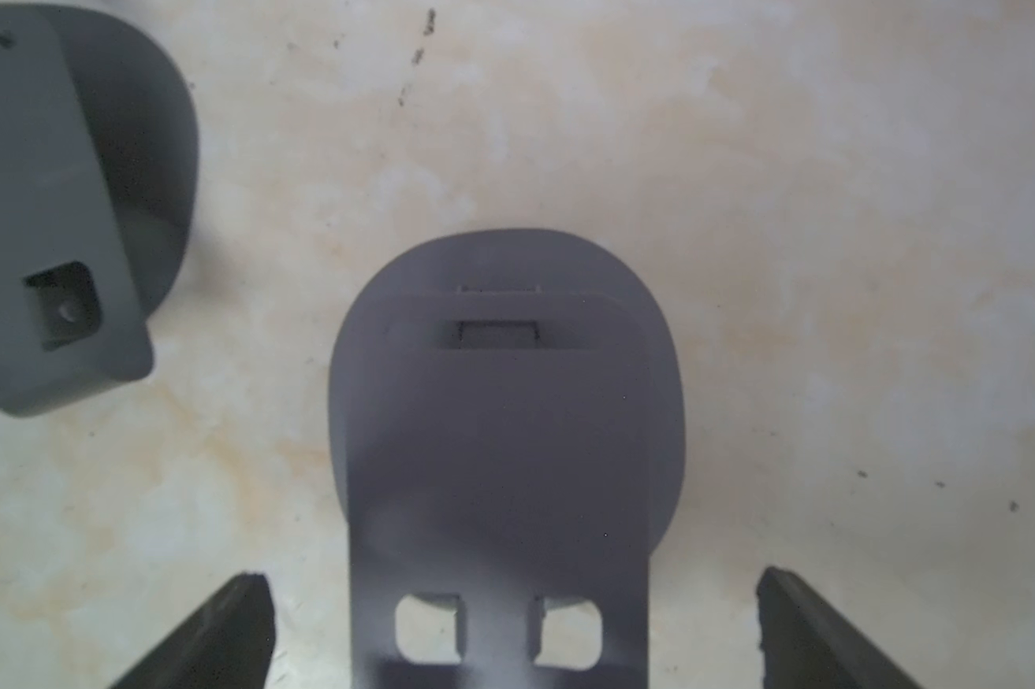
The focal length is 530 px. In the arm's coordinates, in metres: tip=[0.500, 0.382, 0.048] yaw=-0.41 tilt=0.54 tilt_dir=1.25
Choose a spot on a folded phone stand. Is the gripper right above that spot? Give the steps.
Folded phone stand: at (501, 436)
Spot straight below the gripper: (522, 566)
Offset right in the image: about -0.005 m
Offset up in the image: about 0.023 m
Image right, in the arm's axes = (cos(yaw), sin(yaw)) = (cos(-0.41), sin(-0.41)) = (0.917, -0.399)
Image up, in the arm's axes = (-sin(yaw), cos(yaw)) = (0.399, 0.917)
Move = offset right * image right + offset up * image up = -0.005 * (0.917, -0.399) + 0.023 * (0.399, 0.917) = (0.005, 0.023) m
Goal = tip + move = (0.500, 0.382) + (0.005, 0.023) = (0.505, 0.405) m
Length of the move = sqrt(0.005^2 + 0.023^2) = 0.024 m
Lined up (within 0.02 m)? 0.024 >= 0.02, so no
